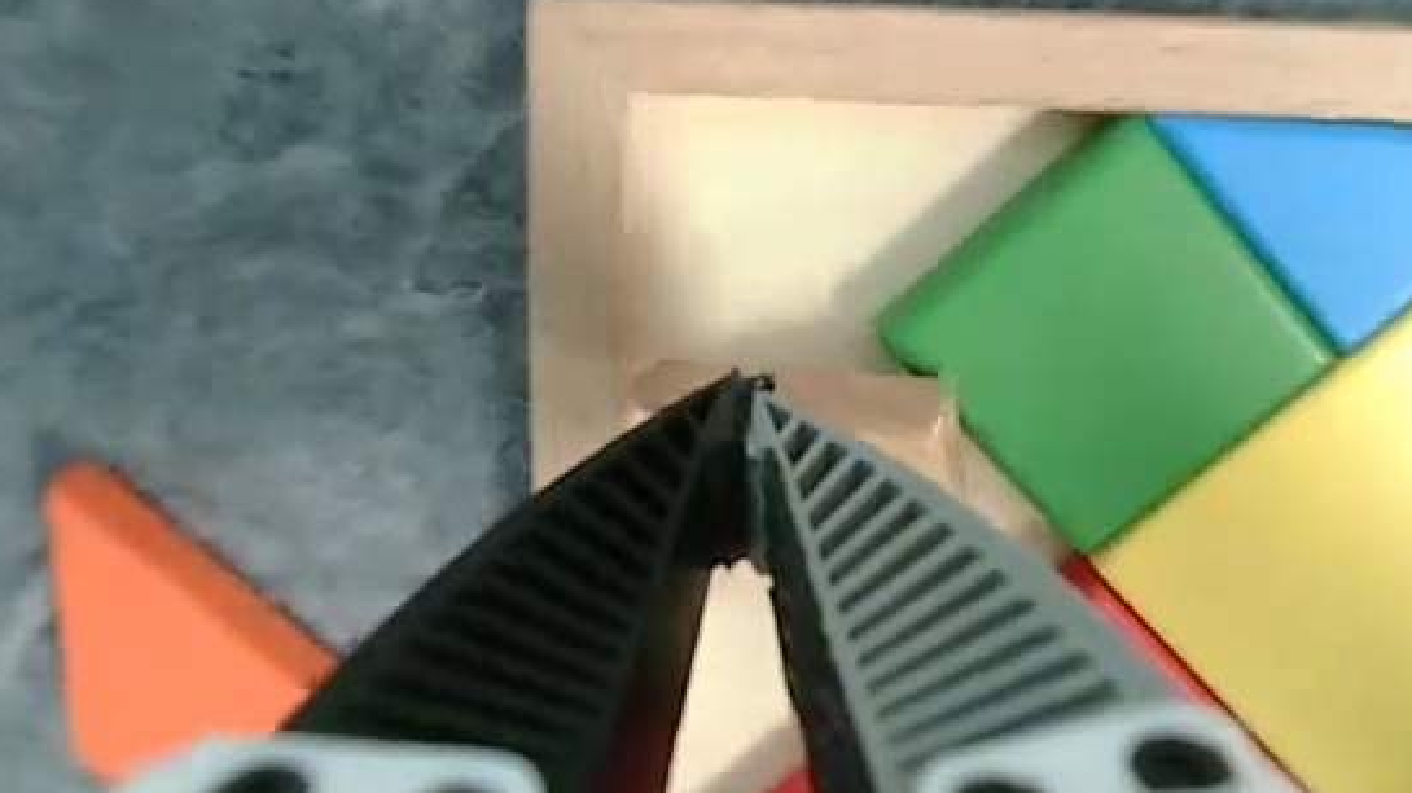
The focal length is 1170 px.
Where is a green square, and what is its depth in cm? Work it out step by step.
Location: (1115, 338)
Edge pixels: (977, 441), (1231, 231)
Size in pixels = √((1231 - 977)² + (441 - 231)²) = 330 px
Real size ≈ 3.4 cm
Depth = focal length · real size / size in pixels = 1170 · 3.4 / 330 = 12.1 cm
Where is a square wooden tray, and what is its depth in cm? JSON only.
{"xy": [752, 169], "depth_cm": 12.7}
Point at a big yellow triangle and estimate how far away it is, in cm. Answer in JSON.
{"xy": [1335, 576], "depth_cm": 12.9}
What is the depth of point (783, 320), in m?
0.131
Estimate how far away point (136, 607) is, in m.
0.131
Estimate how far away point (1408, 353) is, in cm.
12.4
